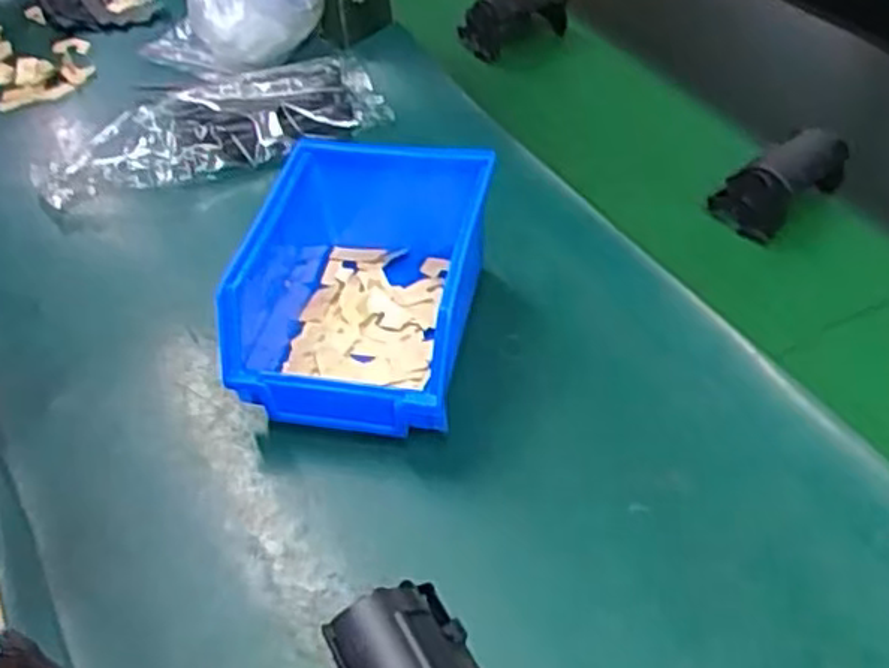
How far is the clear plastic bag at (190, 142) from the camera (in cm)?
61.3
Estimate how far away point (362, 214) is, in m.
0.435
